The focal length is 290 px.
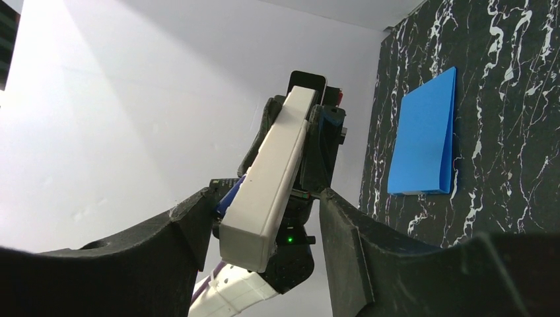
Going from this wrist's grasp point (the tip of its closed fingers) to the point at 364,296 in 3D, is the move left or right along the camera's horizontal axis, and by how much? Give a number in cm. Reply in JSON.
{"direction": "right", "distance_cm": 2.9}

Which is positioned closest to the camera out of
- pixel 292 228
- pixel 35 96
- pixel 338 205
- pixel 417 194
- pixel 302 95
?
pixel 338 205

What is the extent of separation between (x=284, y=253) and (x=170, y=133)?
54.3 centimetres

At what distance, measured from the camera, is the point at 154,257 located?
76 mm

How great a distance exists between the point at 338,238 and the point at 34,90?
0.896 metres

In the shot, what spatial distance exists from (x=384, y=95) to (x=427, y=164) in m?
0.308

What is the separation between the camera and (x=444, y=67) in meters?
0.533

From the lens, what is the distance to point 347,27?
2.730ft

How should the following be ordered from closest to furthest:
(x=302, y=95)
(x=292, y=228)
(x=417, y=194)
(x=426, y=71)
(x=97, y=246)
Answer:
1. (x=97, y=246)
2. (x=302, y=95)
3. (x=292, y=228)
4. (x=417, y=194)
5. (x=426, y=71)

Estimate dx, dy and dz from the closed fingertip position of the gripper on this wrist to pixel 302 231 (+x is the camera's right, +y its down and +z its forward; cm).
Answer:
(3.4, 6.5, 18.9)

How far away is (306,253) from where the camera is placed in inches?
13.00

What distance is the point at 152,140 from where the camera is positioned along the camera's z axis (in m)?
0.741

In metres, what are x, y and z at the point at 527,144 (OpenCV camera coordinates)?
(0.307, -0.020, 0.352)

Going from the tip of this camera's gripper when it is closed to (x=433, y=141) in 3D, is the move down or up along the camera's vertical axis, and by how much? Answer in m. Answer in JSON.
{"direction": "up", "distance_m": 0.053}

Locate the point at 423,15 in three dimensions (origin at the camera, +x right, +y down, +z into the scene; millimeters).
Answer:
(321, -327, 636)

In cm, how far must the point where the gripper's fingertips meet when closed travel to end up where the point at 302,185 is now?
7.6

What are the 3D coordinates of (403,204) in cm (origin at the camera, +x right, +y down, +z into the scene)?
(25.2, 8.8, 58.6)

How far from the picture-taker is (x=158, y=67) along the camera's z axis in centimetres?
74.9

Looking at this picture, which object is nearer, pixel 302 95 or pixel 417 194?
pixel 302 95

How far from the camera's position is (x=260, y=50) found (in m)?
0.792

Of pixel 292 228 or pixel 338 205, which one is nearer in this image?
pixel 338 205

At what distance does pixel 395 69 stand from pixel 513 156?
41.8cm

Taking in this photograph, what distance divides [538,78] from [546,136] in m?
0.077

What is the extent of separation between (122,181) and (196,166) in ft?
0.618

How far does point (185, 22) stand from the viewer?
0.763 m

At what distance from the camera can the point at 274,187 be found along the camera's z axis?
138mm

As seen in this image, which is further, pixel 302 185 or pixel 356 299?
pixel 302 185
